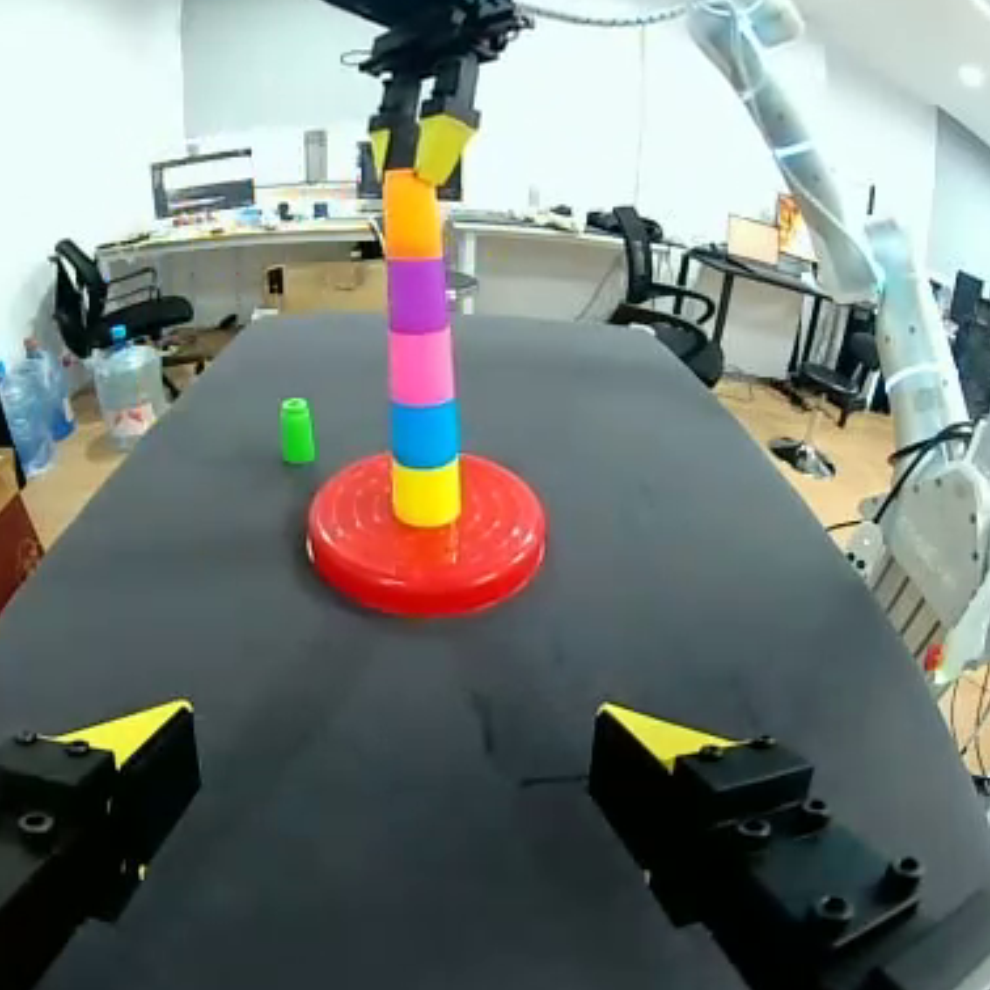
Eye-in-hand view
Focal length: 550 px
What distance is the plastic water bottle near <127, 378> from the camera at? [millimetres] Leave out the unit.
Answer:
1901
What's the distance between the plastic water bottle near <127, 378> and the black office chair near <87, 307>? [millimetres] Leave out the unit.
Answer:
478
